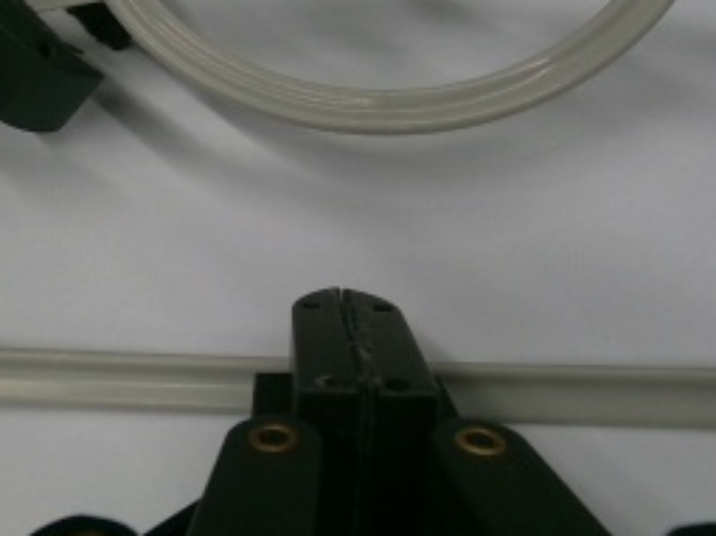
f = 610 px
- the point at (346,315) compared to the point at (268,270), nearer: the point at (346,315)
- range to the point at (346,287): 10cm
- greater camera distance (the point at (616,481), the point at (391,166)): the point at (391,166)
- range delta the point at (621,276) minus the point at (647,517): 5cm
- measured distance the point at (346,287) to the point at (346,315): 1cm
